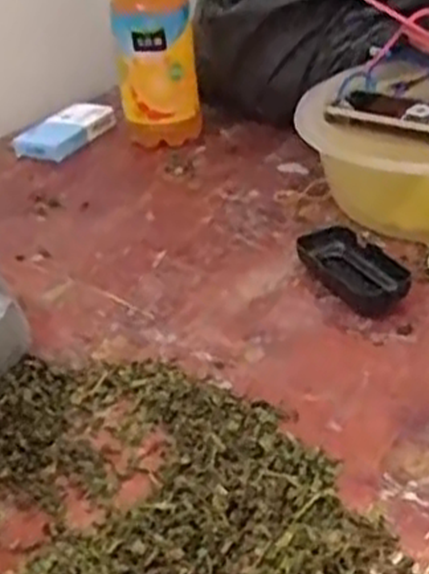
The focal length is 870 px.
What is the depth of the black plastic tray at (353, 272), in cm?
71.9
